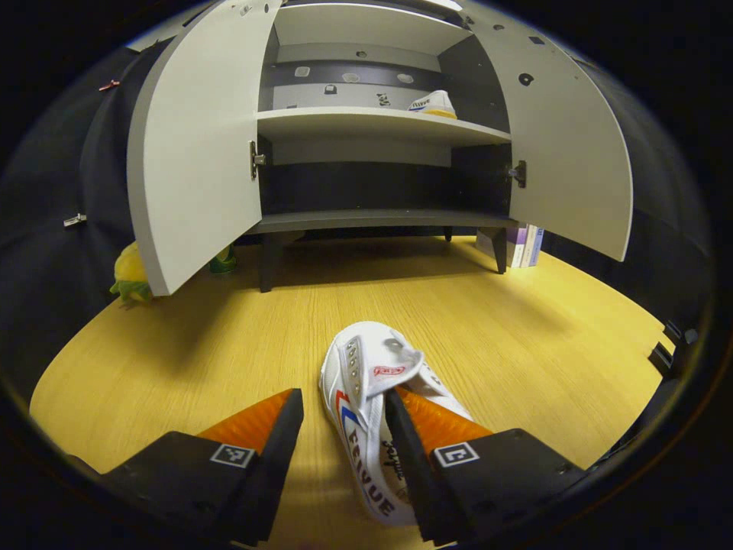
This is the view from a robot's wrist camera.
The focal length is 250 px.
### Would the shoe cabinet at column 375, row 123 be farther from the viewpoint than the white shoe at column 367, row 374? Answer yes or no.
Yes.

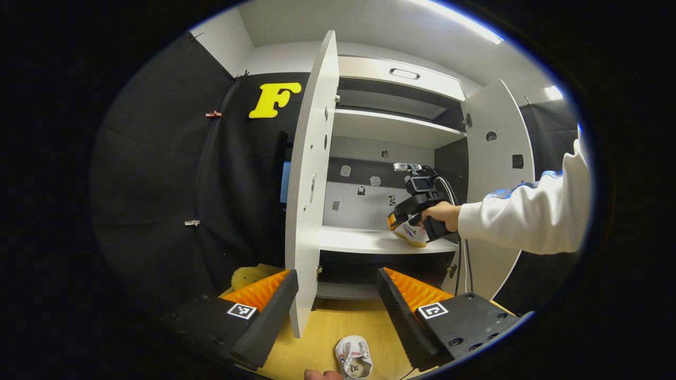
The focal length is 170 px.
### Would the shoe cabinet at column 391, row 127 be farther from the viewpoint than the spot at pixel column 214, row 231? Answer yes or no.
No.

